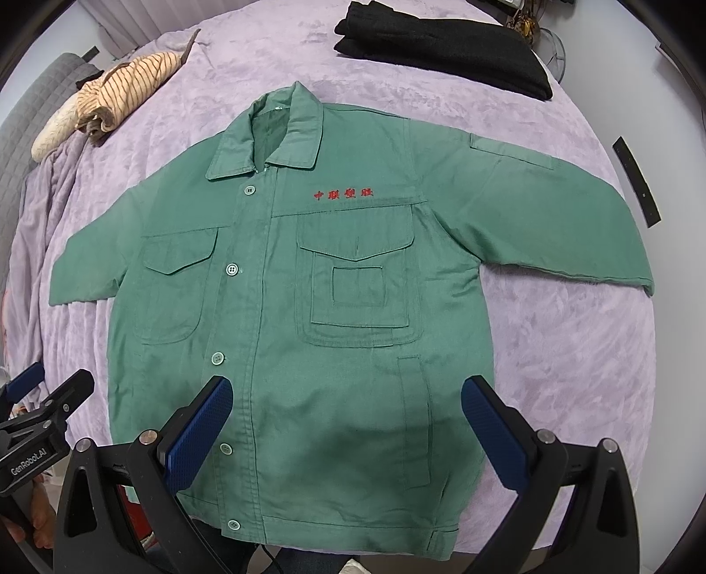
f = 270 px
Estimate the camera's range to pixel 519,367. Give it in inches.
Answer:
9.3 in, roughly.
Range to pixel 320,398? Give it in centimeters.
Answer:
23.6 cm.
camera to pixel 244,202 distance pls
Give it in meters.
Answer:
Depth: 0.326 m.
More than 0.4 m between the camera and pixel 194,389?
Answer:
nope
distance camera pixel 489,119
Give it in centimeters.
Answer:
It's about 30.1 cm away.
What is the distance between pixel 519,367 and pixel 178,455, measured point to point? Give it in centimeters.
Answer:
It comes to 29.1 cm.
